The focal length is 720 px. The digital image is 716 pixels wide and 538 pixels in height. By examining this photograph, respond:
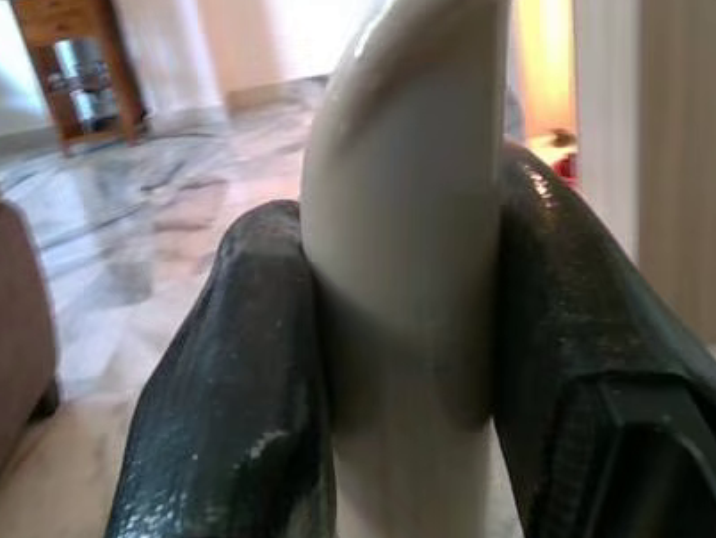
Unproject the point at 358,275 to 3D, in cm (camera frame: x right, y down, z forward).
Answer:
(0.0, 0.1, 7.3)

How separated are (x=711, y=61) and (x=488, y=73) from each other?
3.645 feet

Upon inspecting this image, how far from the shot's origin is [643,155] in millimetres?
1115

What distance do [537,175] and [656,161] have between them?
1128 millimetres

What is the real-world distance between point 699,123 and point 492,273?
3.723 feet

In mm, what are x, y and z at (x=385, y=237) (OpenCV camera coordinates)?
(3, -3, 70)

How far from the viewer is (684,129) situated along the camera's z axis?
1085 millimetres

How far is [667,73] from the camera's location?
1041 millimetres

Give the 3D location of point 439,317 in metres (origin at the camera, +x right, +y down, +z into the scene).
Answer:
(0.008, 0.005, 0.075)

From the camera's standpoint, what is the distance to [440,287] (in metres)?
0.073

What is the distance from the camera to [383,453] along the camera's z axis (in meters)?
0.089

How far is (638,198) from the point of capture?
45.69 inches

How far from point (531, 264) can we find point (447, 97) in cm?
1.8

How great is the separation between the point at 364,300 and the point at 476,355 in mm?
15

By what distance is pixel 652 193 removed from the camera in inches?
45.12

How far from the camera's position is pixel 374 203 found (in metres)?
0.069

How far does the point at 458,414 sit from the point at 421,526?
0.064 ft

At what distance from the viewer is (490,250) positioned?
0.074 metres
